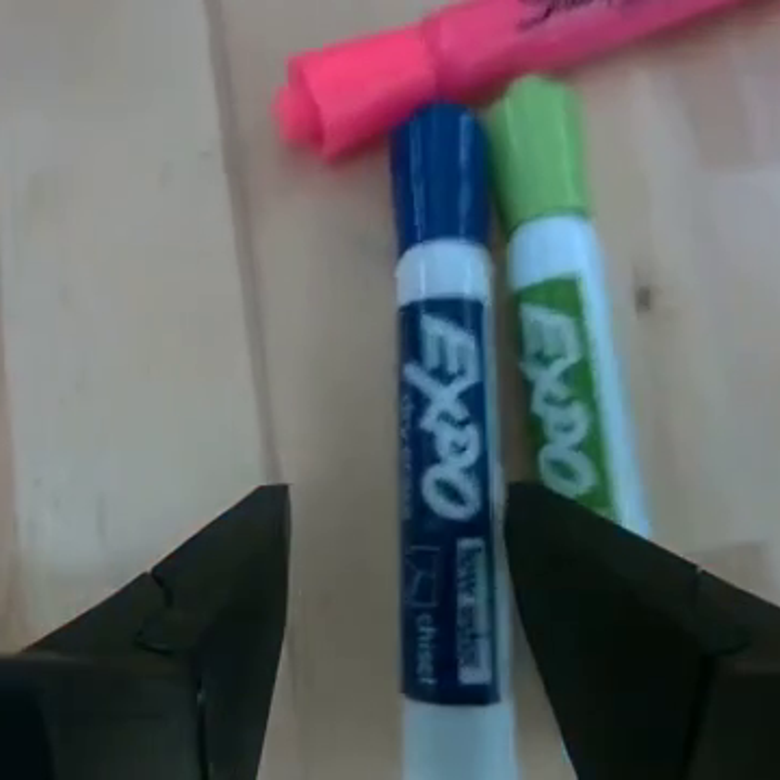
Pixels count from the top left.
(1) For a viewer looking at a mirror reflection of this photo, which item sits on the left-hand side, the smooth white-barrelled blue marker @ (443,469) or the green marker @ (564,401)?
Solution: the green marker
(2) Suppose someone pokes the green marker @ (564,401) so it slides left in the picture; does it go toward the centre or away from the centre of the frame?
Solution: toward the centre
